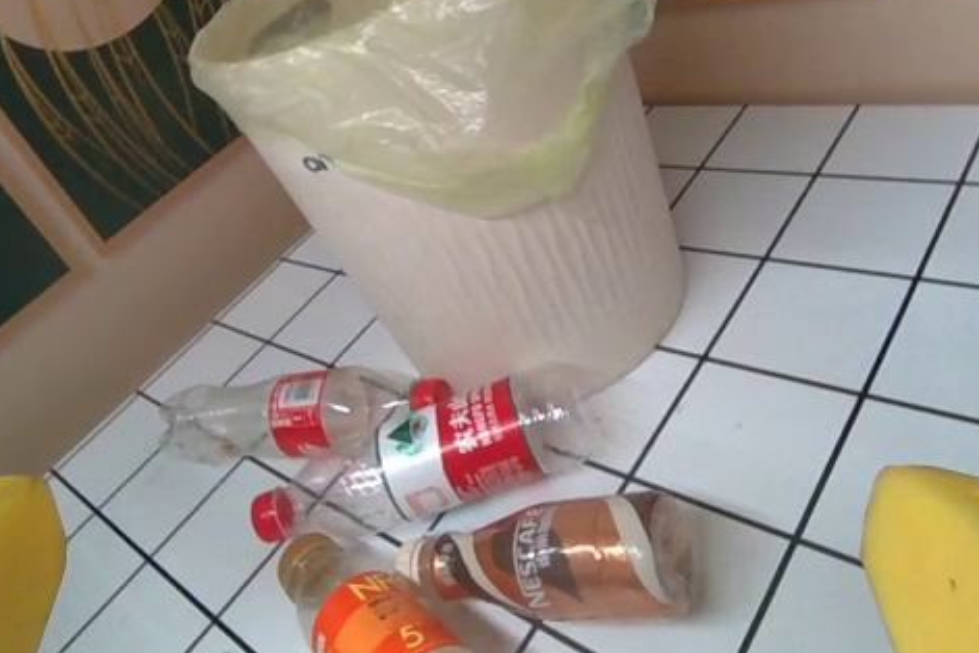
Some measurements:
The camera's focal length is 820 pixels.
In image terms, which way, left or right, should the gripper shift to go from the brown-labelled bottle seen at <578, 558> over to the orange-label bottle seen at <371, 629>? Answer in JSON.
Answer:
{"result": "left"}
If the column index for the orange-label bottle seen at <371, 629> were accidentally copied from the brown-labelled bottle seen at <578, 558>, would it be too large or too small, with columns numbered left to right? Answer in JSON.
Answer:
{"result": "too large"}
